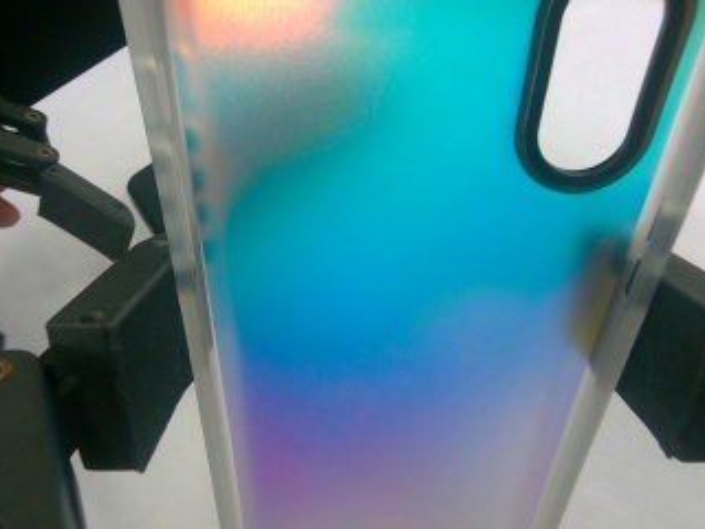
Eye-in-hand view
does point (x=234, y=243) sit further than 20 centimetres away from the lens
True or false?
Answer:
false
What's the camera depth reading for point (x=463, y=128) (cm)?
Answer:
6.5 centimetres
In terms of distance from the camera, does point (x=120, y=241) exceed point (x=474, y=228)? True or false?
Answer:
true
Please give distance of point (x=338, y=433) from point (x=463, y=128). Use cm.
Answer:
6.1 centimetres
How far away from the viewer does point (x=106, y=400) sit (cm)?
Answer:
7.2 centimetres
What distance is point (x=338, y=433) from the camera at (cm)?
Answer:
9.3 centimetres
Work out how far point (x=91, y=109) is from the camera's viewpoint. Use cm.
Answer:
38.8 centimetres
